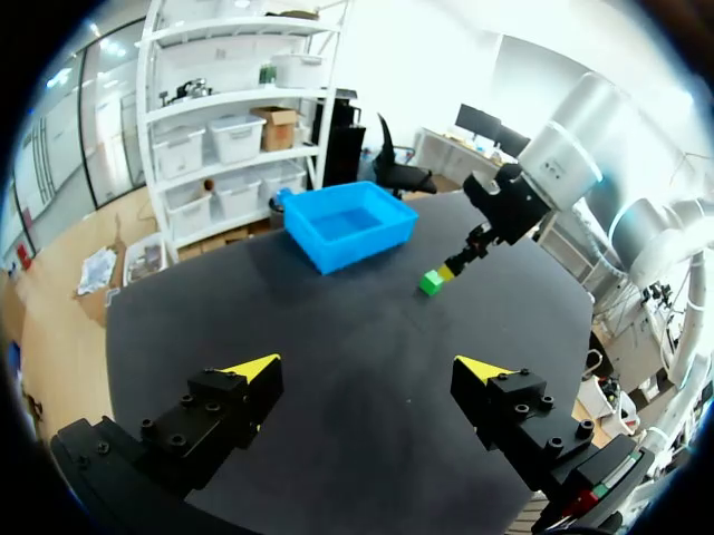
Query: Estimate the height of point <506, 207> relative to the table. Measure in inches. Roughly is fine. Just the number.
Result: 8
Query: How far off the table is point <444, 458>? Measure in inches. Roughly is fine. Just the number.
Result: 0
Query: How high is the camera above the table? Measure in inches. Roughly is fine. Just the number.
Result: 12
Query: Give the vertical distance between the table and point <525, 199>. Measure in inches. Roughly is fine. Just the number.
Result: 9
